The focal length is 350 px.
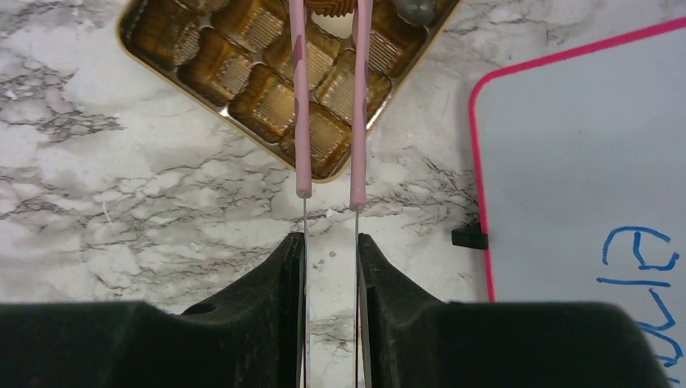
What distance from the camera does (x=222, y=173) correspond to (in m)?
0.302

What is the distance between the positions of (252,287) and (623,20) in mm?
379

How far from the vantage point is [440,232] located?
1.039 feet

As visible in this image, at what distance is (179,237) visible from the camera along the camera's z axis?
30.8 cm

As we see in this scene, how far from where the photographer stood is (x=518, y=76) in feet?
0.824

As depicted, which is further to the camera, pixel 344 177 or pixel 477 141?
pixel 344 177

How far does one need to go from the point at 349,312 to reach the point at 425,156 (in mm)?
157

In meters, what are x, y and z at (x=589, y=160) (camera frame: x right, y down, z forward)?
(0.162, -0.024, 0.230)

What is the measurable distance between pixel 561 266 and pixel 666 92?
12.6 cm

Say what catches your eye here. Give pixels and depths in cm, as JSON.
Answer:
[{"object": "box", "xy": [271, 105], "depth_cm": 28.9}]

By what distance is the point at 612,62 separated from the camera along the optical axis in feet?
0.694

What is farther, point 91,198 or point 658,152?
point 91,198

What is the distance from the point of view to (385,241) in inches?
12.44

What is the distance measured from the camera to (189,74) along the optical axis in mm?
256

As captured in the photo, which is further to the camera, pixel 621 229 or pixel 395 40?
pixel 395 40

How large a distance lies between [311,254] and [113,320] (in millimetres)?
285

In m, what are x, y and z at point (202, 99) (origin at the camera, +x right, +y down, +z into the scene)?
(-0.098, -0.067, 0.241)

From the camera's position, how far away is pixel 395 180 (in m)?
0.309
